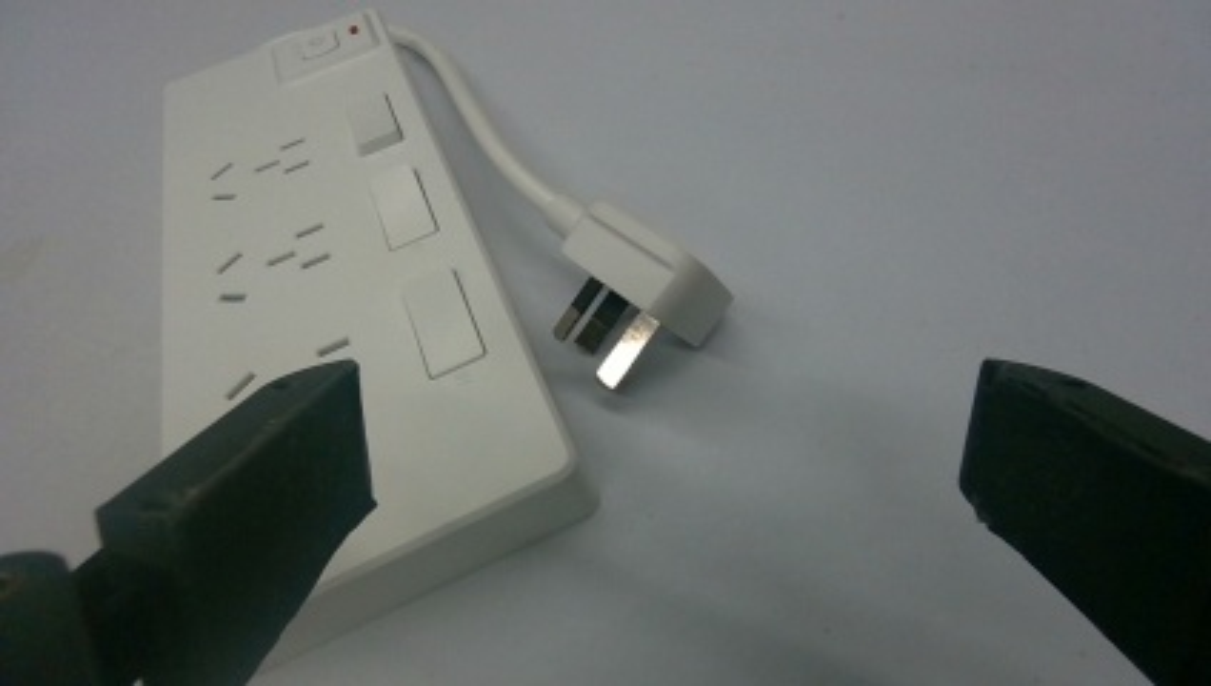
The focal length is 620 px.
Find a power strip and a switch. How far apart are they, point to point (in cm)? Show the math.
Power strip: pixel (329, 267), depth ≈ 16.5 cm
Switch: pixel (401, 204), depth ≈ 17.3 cm
Gap across the image ≈ 2.5 cm
Depth gap = 17.3 - 16.5 = 0.8 cm
Straight-line distance = √(gap across the image² + depth gap²) = √(2.5² + 0.8²) = 2.6 cm
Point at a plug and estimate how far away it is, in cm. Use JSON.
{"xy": [649, 278], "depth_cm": 13.7}
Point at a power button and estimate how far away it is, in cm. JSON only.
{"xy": [318, 44], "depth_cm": 22.6}
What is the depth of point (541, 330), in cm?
17.4
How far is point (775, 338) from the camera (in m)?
0.162
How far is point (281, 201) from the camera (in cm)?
18.4
